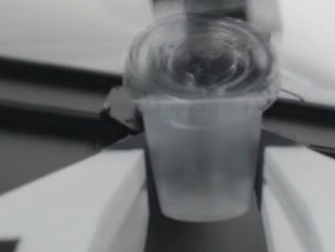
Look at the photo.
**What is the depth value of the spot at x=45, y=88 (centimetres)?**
about 69 centimetres

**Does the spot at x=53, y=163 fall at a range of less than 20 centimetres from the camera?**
no

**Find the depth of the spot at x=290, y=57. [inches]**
about 34 inches

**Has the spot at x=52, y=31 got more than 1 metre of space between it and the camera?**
no

